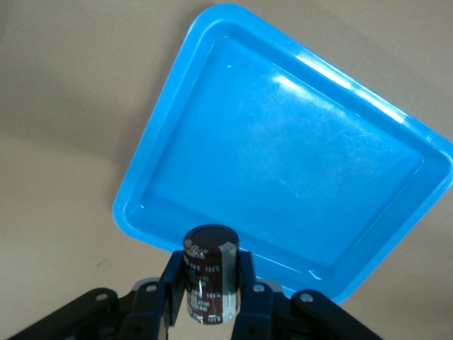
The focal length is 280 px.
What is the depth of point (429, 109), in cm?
30.7
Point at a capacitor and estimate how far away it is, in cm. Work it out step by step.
Location: (210, 276)
Edges: (210, 225), (212, 324)
Size in pixels = √((212 − 210)² + (324 − 225)²) = 99 px
True size ≈ 5.2 cm
Depth = focal length × true size ÷ size in pixels = 280 × 5.2 ÷ 99 = 14.7 cm
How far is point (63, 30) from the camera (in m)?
0.256
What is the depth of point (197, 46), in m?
0.240
